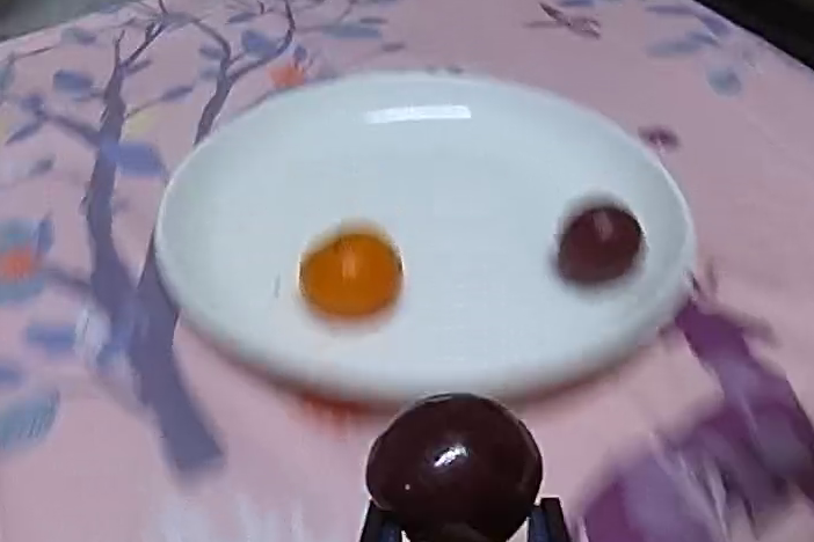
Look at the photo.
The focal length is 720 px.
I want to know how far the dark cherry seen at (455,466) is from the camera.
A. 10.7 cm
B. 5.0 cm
A.
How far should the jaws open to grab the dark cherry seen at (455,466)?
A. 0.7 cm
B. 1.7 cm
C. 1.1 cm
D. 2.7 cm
D.
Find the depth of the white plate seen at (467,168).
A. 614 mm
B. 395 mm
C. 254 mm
B.
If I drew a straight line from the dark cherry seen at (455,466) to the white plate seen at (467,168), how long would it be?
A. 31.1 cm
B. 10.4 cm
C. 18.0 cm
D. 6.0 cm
A.
